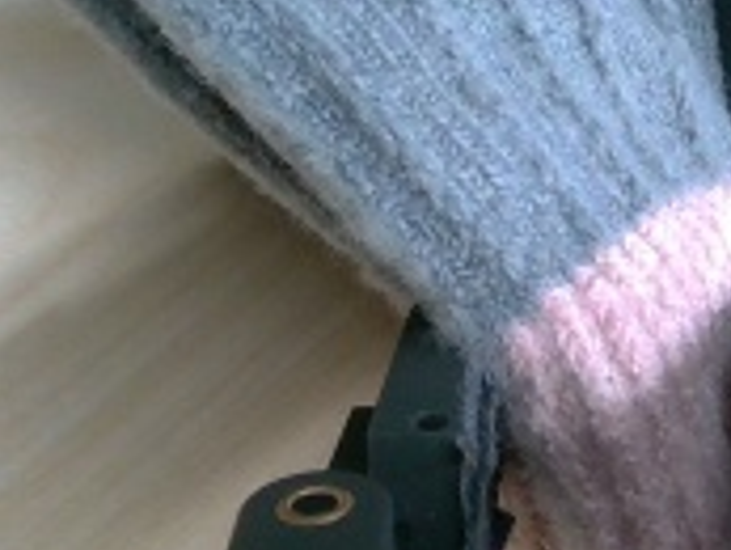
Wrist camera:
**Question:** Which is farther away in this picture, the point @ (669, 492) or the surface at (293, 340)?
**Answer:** the surface at (293, 340)

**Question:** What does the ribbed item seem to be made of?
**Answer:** Knitted yarn, perhaps wool

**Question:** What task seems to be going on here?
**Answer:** The gripper seems to be handling a piece of knitwear.

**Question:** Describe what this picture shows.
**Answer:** A close-up of a ribbed, fuzzy blue-grey and pink knitted item beside dark gripper parts, above a pale surface with a wood-like grain.

